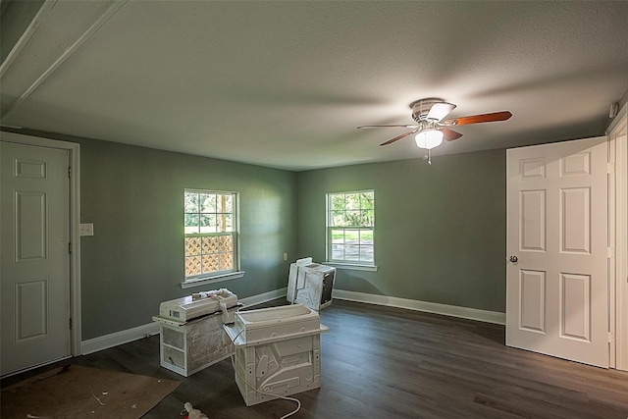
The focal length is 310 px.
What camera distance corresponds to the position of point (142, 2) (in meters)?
1.25

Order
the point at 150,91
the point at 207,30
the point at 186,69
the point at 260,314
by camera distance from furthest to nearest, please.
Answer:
1. the point at 260,314
2. the point at 150,91
3. the point at 186,69
4. the point at 207,30

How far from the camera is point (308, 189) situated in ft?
19.4

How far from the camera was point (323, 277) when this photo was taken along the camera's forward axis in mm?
4781

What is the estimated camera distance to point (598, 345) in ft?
9.57

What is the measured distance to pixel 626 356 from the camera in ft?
9.27

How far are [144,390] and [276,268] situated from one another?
312 cm

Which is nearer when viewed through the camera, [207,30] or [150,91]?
[207,30]

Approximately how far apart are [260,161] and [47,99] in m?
2.85

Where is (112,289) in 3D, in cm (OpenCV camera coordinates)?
(-227, 90, 351)

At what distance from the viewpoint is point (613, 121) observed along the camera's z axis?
8.46 feet

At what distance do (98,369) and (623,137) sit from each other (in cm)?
526

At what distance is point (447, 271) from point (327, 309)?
1.87 m

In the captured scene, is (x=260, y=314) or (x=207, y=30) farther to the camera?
(x=260, y=314)

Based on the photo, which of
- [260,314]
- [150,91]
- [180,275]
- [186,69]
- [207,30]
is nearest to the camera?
[207,30]

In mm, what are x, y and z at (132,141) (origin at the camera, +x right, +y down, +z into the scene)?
(-2061, -771, 3557)

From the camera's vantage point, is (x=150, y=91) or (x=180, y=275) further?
(x=180, y=275)

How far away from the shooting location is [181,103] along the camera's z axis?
2363 mm

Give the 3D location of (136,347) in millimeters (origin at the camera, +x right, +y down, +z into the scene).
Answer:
(-1951, 1524, 3441)

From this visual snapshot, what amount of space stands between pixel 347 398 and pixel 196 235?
117 inches

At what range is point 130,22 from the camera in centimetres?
137

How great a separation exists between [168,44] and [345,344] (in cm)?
321

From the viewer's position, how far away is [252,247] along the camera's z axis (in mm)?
5164
